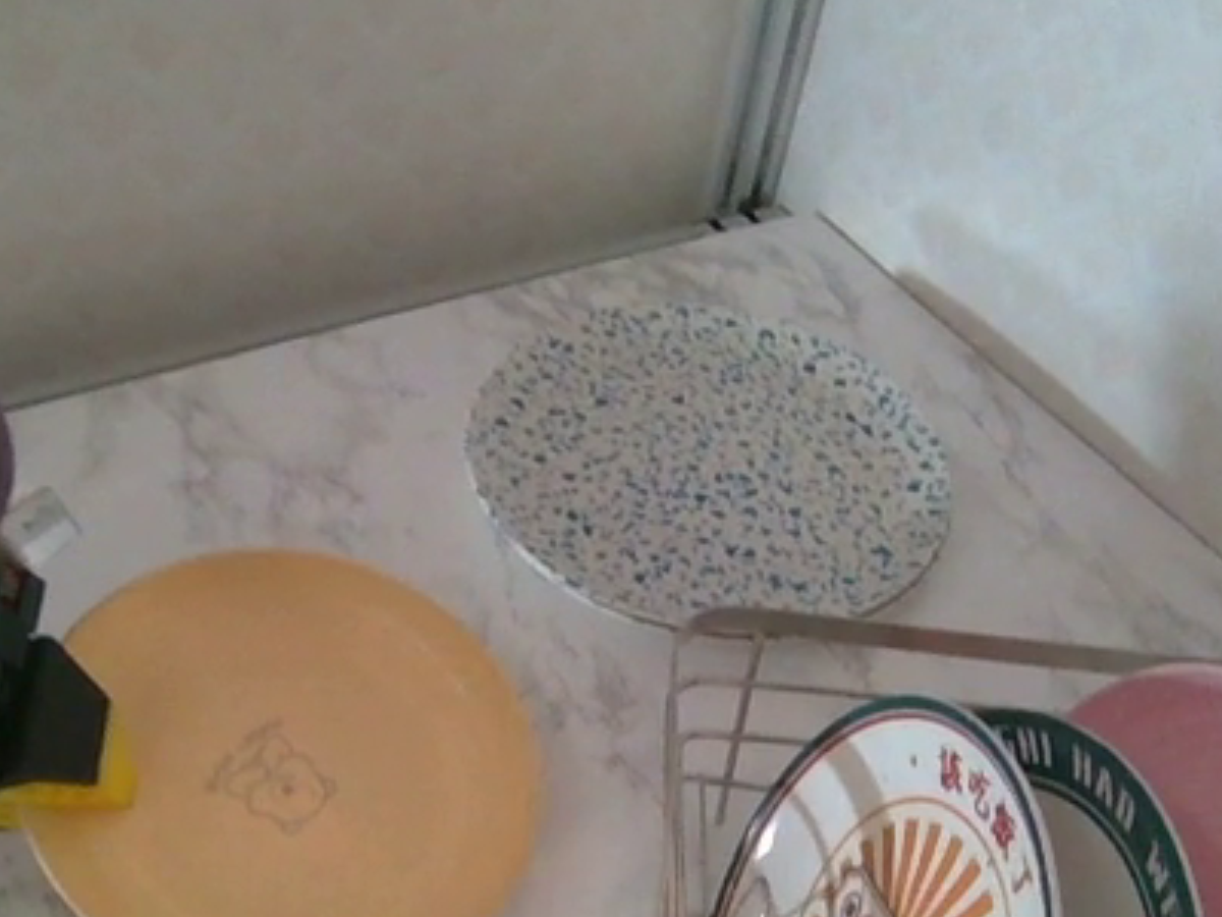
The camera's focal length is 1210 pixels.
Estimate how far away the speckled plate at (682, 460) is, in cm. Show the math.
Real size ~ 25.1 cm
Edge pixels: (472, 473), (942, 453)
Size in the image = sqrt((942 - 472)**2 + (473 - 453)**2) = 470 px
Distance = focal length * real size / size in the image = 1210 * 25.1 / 470 = 64.6 cm
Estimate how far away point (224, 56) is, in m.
0.662
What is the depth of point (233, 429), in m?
0.668
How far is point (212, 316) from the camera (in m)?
0.775
